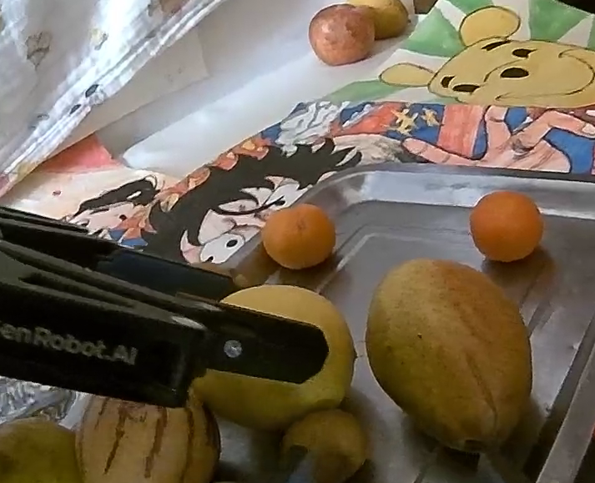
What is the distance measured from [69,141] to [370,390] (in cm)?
38.9

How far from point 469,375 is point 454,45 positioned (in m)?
0.44

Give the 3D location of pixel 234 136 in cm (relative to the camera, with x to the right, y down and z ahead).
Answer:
(-5.4, -8.8, 51.6)

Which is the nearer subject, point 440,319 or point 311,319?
point 440,319

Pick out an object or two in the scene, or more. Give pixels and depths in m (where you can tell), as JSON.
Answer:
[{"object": "small yellow fruit", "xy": [325, 444]}, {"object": "yellow-green fruit", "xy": [13, 473], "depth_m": 0.190}]

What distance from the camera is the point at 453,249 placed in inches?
11.71

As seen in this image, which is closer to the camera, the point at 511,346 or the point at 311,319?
the point at 511,346

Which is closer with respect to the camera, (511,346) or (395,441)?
(511,346)

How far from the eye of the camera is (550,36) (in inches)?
20.20

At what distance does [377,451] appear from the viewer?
210 millimetres

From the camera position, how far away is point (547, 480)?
162 millimetres

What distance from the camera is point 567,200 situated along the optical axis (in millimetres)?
286

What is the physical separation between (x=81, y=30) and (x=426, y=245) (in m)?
0.36

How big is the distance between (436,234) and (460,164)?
6.8 centimetres

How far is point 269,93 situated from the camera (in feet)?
1.90

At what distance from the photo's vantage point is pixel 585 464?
0.18 m

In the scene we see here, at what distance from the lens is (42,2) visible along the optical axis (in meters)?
0.45

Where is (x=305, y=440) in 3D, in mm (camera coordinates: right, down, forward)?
(2, 66, 203)
